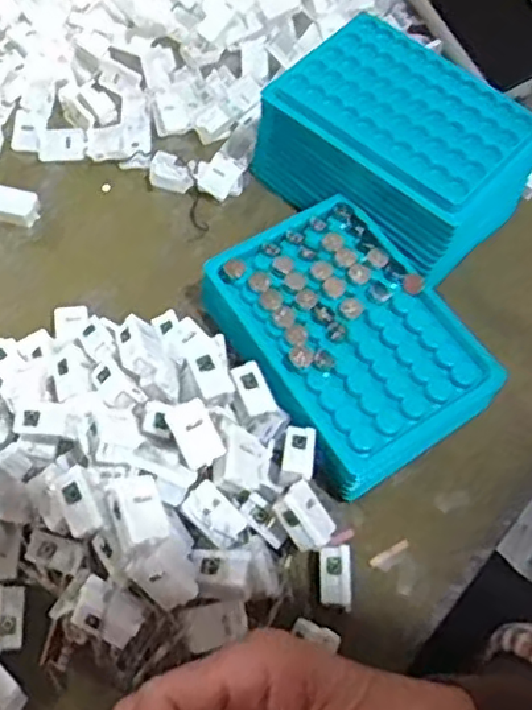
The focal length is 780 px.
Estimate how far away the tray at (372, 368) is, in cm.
40.5
